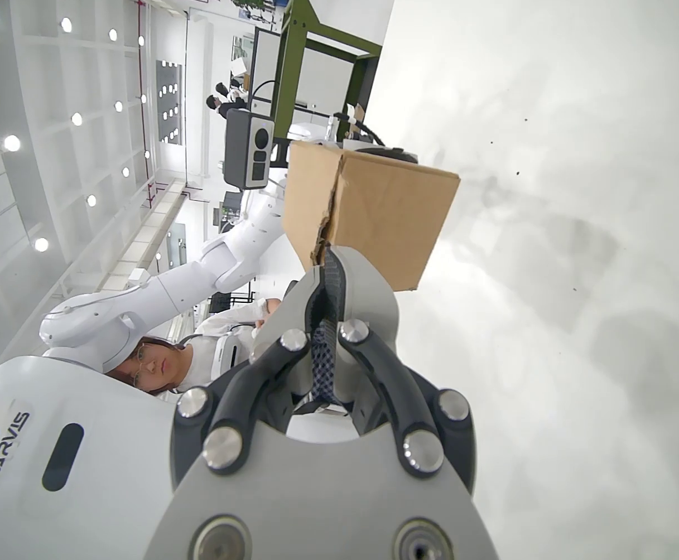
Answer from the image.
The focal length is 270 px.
camera to the spot at pixel (256, 428) distance pls
Roughly 64 mm

Report the depth value at the spot at pixel (85, 309).
Roughly 431 mm

In this image, which is closer: the spot at pixel (318, 283) or the spot at pixel (458, 155)?
The spot at pixel (318, 283)

For this image, is the spot at pixel (148, 53) less than 8000 mm away from the camera?
Yes

What's the distance from my viewpoint to the spot at pixel (47, 322)?
Roughly 410 mm

What distance is the spot at pixel (71, 64) from the camera at?
Roughly 3182 mm

How far is the spot at pixel (458, 155) to the spot at pixel (148, 53)?
Roughly 7307 mm

